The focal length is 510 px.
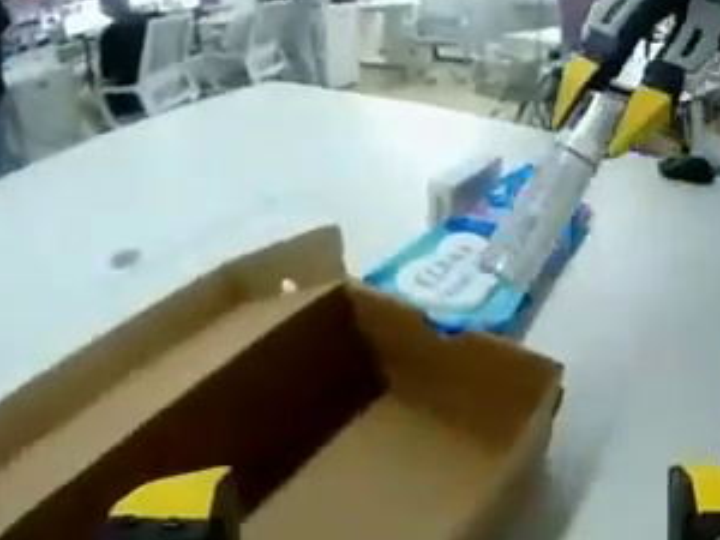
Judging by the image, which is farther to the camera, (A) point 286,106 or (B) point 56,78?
(B) point 56,78

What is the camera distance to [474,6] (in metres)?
4.26

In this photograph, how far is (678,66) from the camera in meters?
0.23

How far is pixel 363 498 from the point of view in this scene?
28.7 centimetres

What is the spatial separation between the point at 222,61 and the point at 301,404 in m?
3.15

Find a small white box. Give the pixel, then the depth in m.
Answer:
(462, 183), 0.521 m

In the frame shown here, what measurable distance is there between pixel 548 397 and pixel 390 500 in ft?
0.39

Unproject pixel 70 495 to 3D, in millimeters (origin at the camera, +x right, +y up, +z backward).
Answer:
(-147, -109, -202)

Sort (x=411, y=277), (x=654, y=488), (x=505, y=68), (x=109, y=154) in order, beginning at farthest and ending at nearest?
(x=505, y=68) → (x=109, y=154) → (x=411, y=277) → (x=654, y=488)

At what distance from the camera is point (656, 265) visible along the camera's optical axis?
473 millimetres

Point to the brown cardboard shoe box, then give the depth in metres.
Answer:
(354, 411), 0.347 metres

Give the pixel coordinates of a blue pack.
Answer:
(474,274)

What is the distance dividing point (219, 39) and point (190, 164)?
8.742ft

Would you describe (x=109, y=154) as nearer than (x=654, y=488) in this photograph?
No

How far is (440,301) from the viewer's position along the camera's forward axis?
0.39 m

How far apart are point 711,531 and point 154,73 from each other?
114.16 inches

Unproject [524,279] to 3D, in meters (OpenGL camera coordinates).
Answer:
(0.089, -0.006, -0.266)

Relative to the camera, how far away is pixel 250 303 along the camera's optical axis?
0.42 m

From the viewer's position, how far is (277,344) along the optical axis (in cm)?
29.6

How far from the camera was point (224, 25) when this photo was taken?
3.32 metres
